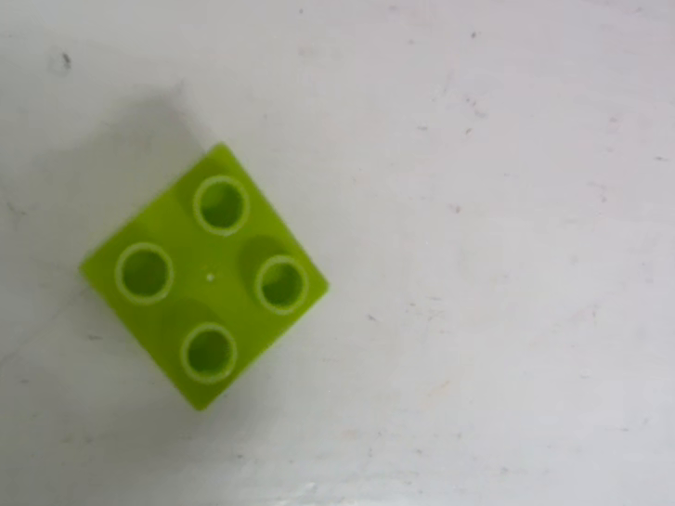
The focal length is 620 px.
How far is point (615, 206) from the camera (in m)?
0.150
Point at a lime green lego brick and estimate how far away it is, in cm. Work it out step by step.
Pixel: (206, 279)
Opposite edges: (148, 204), (269, 346)
Size in pixels = √((269 - 148)² + (346 - 204)²) = 187 px
True size ≈ 3.1 cm
Distance = focal length × true size / size in pixels = 620 × 3.1 / 187 = 10.3 cm
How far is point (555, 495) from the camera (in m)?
0.148
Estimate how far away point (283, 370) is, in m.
0.130
